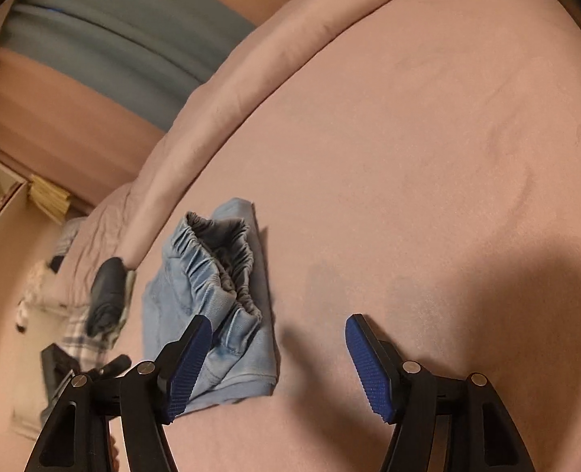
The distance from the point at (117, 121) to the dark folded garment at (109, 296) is 1.067 m.
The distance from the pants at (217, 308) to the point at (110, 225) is 1.207 m.
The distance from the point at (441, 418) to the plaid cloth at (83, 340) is 1.035 m.
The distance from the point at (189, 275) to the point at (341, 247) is 0.103 m.
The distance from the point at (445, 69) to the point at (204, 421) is 0.329 m.
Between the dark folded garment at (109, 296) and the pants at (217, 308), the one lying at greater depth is the dark folded garment.
